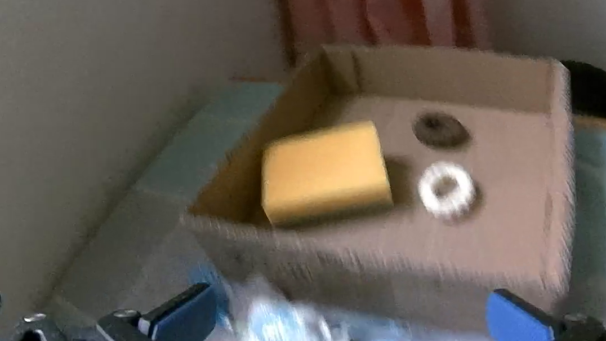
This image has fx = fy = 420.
Q: Would a sticker reading 'bigger of the pair' be misplaced if it went on the cardboard box at (397,262) rather than the yellow sponge?
A: no
Q: Taking x to grow rightward, would the offset dx = x_centre - x_object for the cardboard box at (397,262) be negative or positive?
A: negative
Q: If you covered the left half of this photo with your hand, would most of the cardboard box at (397,262) still be visible?
A: yes
